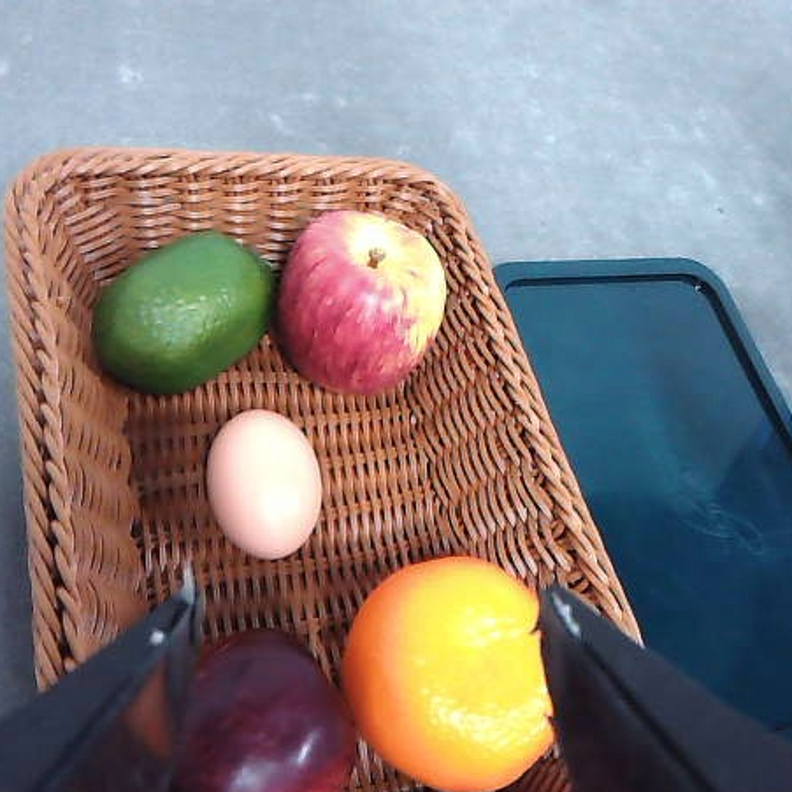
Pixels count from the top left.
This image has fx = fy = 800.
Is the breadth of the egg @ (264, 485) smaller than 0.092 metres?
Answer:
Yes.
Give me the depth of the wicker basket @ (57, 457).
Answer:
Approximately 0.26 metres.
